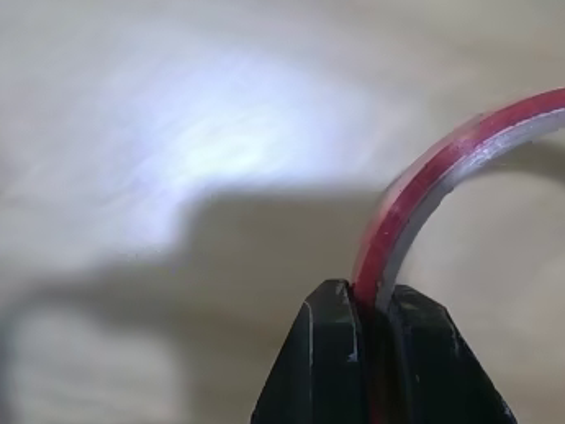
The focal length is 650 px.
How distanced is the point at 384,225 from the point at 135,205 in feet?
0.18

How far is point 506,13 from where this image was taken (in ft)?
0.49

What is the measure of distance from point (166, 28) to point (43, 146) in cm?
3.7

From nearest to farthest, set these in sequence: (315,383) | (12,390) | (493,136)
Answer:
1. (315,383)
2. (493,136)
3. (12,390)

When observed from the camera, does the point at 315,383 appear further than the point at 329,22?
No

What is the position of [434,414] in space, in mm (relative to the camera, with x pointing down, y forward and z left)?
(27, 83, -20)

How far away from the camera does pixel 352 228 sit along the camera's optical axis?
145 mm

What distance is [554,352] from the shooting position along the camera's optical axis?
147mm

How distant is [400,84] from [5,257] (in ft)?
0.31

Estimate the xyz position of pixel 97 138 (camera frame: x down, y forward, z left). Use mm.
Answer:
(-16, 142, 40)

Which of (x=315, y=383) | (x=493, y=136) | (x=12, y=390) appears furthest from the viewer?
(x=12, y=390)

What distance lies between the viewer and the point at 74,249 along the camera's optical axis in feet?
0.46

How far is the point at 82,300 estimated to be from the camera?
140 millimetres

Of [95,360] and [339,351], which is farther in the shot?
[95,360]

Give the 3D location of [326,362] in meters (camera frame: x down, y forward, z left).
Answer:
(0.022, 0.092, -0.006)

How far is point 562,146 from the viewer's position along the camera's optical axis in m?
0.15

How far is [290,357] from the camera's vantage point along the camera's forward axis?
3.86 inches

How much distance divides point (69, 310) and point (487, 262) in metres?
0.09

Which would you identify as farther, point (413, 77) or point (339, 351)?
point (413, 77)

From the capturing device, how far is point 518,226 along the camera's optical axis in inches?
5.82

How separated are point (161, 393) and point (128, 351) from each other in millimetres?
12

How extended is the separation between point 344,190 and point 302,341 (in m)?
0.05

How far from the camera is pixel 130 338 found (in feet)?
0.46
